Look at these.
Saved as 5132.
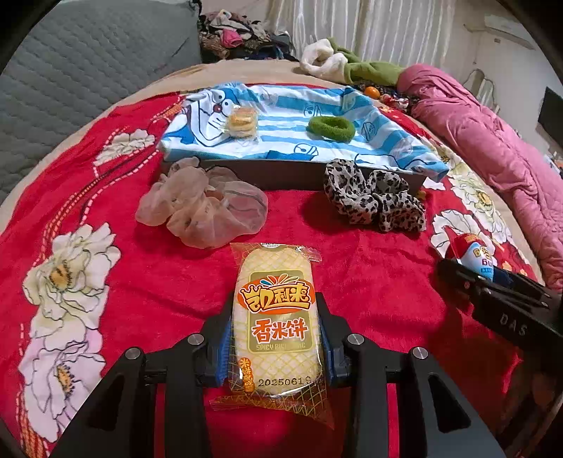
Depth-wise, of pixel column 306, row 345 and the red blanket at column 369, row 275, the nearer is pixel column 306, row 345.
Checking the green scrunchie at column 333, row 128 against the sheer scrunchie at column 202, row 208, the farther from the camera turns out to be the green scrunchie.
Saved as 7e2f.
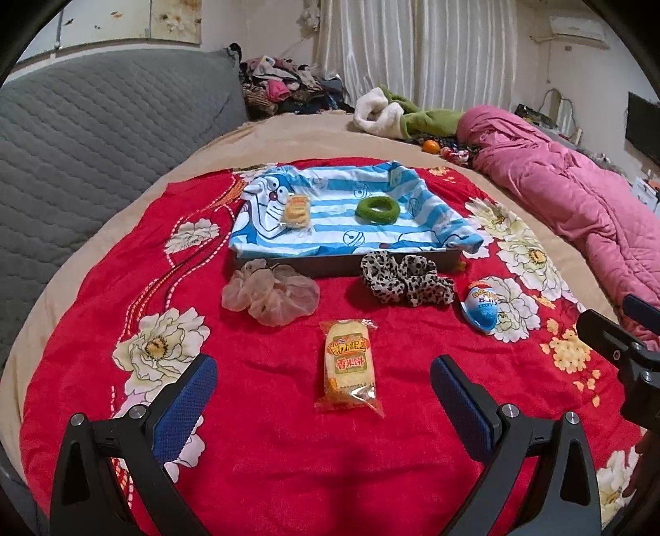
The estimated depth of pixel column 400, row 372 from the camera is 215 mm.
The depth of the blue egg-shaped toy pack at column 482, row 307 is 241 mm.
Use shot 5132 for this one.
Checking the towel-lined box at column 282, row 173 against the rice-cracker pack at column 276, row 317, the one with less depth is the rice-cracker pack.
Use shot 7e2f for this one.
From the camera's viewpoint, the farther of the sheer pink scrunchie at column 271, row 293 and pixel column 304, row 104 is pixel column 304, row 104.
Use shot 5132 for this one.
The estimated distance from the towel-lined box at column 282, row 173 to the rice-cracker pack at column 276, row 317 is 146 mm.
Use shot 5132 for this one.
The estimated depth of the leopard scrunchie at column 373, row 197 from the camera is 175 mm.
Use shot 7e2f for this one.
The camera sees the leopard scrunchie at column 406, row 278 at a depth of 273 mm.
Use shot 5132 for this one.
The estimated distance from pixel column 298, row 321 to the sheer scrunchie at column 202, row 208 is 99 mm.
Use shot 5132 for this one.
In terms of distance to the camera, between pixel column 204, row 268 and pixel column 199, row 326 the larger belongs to pixel column 204, row 268.
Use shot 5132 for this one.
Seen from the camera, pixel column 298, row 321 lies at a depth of 90 mm.
